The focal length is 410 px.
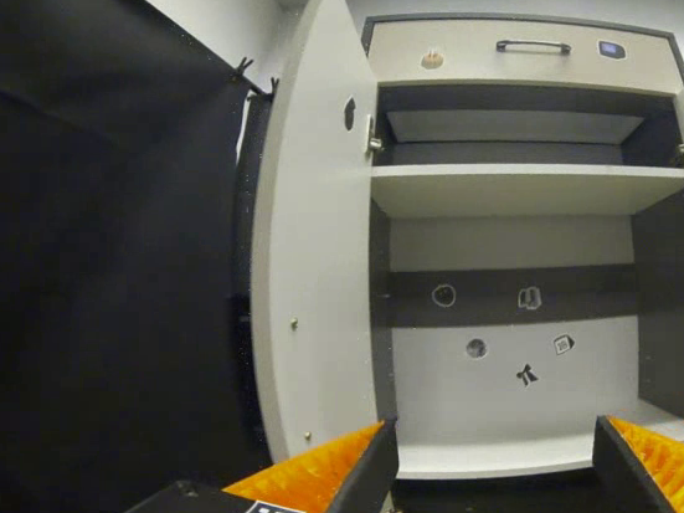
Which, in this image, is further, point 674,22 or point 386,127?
point 674,22

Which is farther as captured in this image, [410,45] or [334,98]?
[410,45]

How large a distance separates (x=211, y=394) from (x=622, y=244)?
1.031 m

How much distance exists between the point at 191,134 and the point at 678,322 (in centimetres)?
111.9

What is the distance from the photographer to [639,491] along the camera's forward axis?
0.070 metres

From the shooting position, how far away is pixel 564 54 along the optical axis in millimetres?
432

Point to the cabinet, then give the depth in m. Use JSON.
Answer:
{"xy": [522, 292], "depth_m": 0.642}

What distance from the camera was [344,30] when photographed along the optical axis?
33.7 cm

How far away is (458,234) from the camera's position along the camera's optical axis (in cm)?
67.8

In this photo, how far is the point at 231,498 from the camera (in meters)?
0.087

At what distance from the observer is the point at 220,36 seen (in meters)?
1.340

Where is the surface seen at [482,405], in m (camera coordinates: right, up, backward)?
(0.230, -0.306, -0.644)

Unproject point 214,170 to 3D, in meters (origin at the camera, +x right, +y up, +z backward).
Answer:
(-0.364, 0.246, -1.032)

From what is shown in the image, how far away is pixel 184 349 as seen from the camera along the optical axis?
905 mm

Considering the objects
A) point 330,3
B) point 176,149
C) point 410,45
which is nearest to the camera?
point 330,3

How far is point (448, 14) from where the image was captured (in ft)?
1.634

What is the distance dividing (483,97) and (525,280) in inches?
14.23

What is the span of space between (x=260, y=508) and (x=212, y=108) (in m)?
1.094
